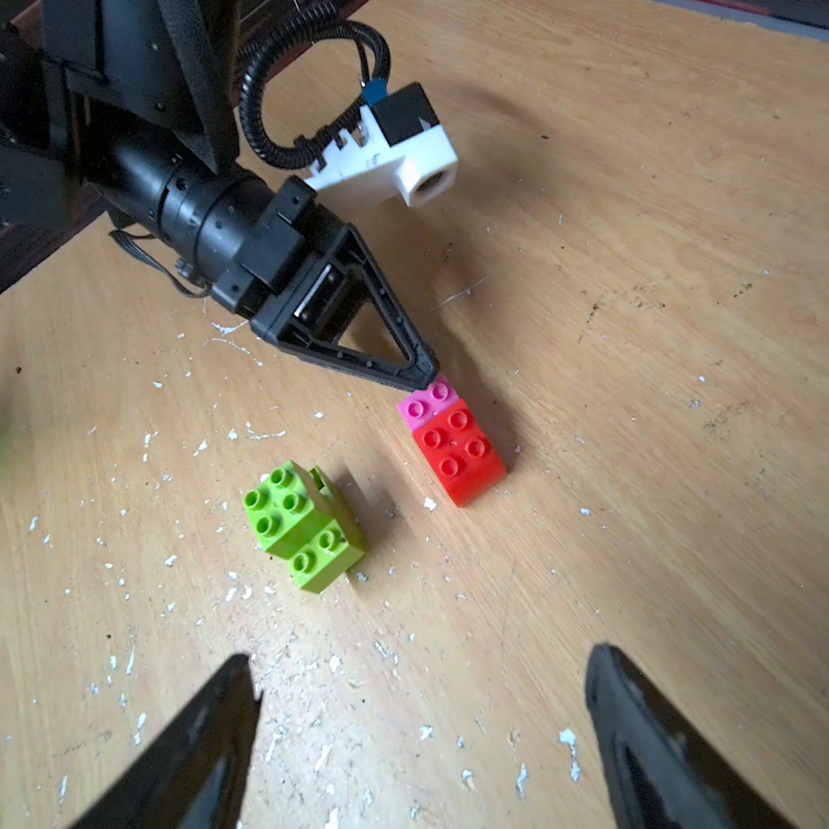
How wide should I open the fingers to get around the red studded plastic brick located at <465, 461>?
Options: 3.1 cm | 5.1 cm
3.1 cm
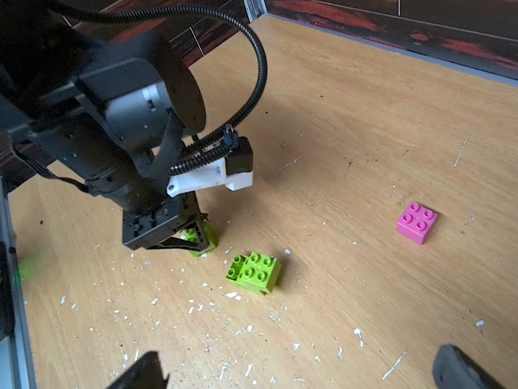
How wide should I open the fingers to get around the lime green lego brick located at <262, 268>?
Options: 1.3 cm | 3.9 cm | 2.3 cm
3.9 cm
